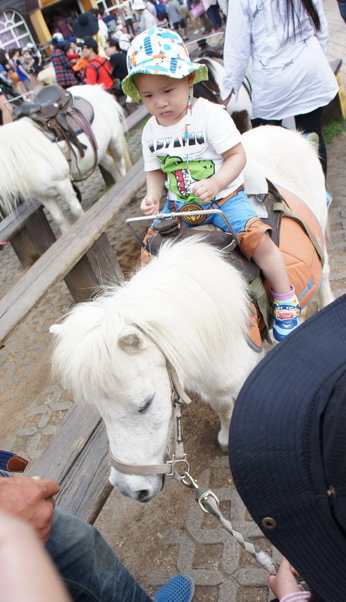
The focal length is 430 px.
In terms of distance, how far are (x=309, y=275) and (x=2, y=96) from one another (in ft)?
20.8

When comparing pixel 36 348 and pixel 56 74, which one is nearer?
pixel 36 348

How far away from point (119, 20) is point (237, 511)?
20632mm

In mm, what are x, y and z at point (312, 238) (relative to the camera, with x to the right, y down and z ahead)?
(811, -361, 2480)

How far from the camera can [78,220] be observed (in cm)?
423

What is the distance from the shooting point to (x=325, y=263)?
2.83 meters

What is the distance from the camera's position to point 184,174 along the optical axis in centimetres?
220

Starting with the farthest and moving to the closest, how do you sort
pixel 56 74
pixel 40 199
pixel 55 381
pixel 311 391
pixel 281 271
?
pixel 56 74 > pixel 40 199 > pixel 55 381 > pixel 281 271 > pixel 311 391

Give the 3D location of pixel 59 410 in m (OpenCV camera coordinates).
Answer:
(-0.91, 0.87, 3.39)

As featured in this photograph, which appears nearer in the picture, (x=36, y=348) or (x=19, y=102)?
(x=36, y=348)

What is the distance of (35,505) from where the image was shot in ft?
3.55

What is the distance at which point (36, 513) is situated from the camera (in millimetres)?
1073

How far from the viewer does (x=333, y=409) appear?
0.70 metres

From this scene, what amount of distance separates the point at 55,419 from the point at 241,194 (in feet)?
7.36

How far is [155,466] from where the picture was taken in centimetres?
155

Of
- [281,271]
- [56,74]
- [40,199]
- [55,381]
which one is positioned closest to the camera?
[281,271]

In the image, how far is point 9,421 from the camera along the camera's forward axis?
348 cm

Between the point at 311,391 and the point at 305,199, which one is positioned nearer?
the point at 311,391

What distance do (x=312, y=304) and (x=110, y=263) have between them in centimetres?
203

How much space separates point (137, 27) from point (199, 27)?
2.72 meters

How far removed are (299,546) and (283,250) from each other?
1.71 m

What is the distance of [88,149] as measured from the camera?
5.36m

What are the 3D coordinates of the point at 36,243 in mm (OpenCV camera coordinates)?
(-1751, -733, 5449)
